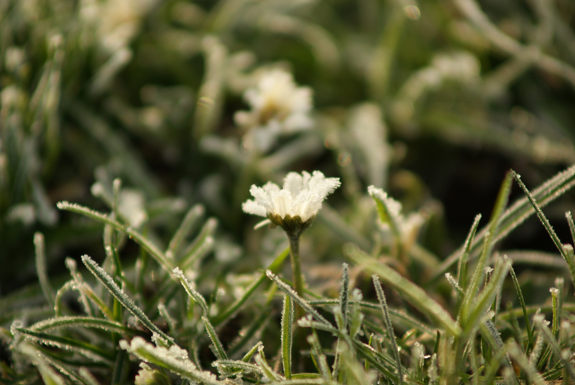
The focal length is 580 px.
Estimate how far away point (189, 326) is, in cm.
12.5
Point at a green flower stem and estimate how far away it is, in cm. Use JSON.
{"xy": [296, 263], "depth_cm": 11.8}
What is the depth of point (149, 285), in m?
0.141
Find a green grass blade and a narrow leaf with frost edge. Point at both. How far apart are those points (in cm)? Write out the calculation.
Green grass blade: at (405, 288), depth ~ 9.6 cm
Narrow leaf with frost edge: at (487, 244), depth ~ 11.0 cm
Gap in the image plane ~ 1.9 cm
Depth gap = 11.0 - 9.6 = 1.4 cm
Distance = sqrt(gap in the image plane**2 + depth gap**2) = sqrt(1.9**2 + 1.4**2) = 2.4 cm
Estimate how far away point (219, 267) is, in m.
0.161
